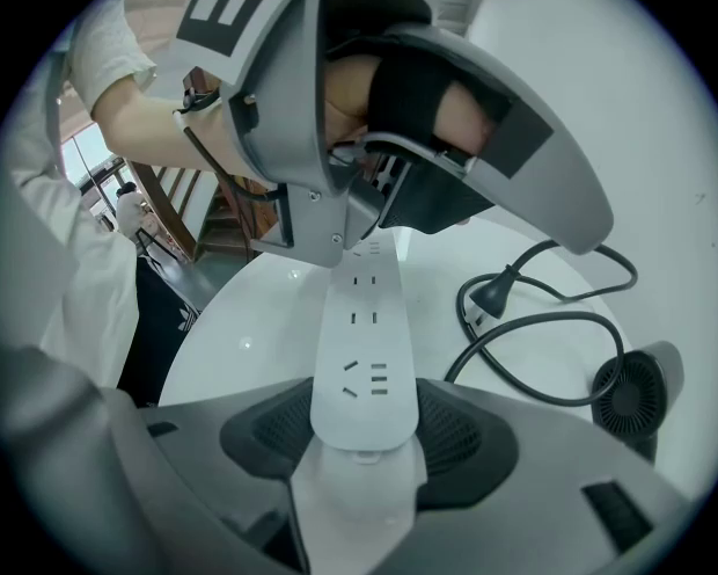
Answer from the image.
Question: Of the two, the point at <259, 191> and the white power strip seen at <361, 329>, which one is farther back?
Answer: The point at <259, 191>

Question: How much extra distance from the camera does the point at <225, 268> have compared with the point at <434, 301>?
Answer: 132.7 cm

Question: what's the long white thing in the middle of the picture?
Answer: a power strip

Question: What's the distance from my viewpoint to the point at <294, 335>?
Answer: 13.5 cm

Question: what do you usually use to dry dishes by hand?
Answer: a dish towel

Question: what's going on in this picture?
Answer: a fisheye view from a gripper shows a white power strip on a round white table, with a black cord and plug beside it and someone's hand in another grey gripper above.

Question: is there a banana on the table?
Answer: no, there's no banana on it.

